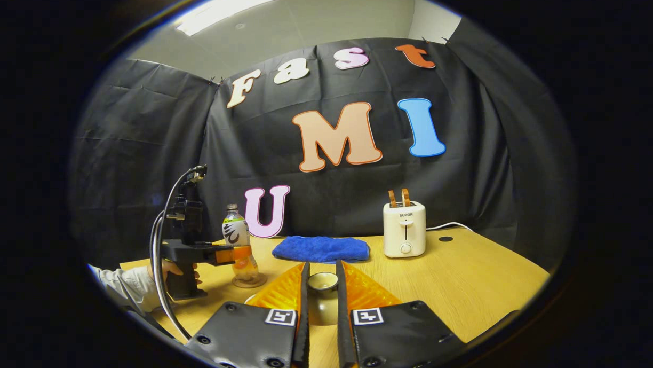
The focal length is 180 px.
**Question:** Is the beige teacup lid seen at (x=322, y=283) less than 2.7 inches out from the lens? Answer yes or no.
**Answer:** no

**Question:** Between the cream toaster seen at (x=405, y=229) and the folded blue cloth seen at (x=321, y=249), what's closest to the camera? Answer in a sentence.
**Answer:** Pretty sure it's the cream toaster.

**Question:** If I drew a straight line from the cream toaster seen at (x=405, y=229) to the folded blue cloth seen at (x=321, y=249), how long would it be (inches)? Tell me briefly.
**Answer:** Looks like 10.7 inches.

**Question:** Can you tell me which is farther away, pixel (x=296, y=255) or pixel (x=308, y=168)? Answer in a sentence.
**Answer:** It would be pixel (x=308, y=168).

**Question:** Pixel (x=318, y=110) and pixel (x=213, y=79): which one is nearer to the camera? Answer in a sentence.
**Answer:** Pixel (x=318, y=110) sits closer.

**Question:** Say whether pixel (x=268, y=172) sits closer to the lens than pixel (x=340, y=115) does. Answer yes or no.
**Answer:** no

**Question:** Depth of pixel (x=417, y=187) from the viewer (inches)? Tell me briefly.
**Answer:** Depth: 23.9 inches.

